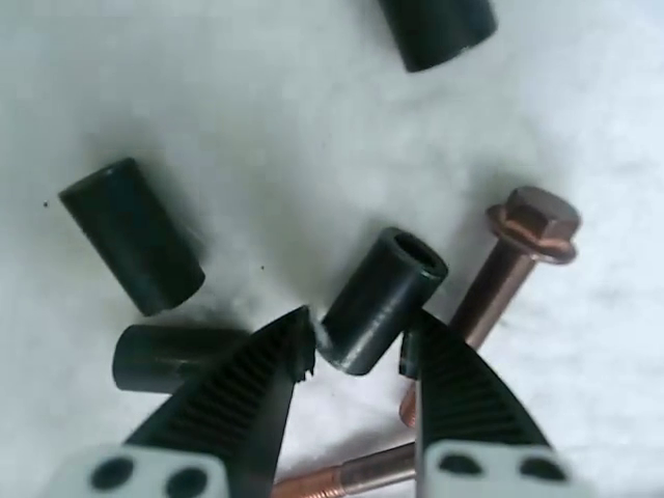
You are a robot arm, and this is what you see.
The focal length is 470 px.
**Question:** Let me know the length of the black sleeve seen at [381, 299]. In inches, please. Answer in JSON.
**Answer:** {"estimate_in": 1.6}

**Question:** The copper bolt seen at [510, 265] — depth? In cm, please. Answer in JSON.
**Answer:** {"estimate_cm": 11.6}

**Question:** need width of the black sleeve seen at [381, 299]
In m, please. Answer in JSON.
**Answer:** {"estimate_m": 0.020}

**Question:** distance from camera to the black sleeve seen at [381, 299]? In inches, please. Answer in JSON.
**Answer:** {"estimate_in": 4.7}

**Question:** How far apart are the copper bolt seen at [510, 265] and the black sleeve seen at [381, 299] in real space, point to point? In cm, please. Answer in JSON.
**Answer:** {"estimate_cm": 3.3}

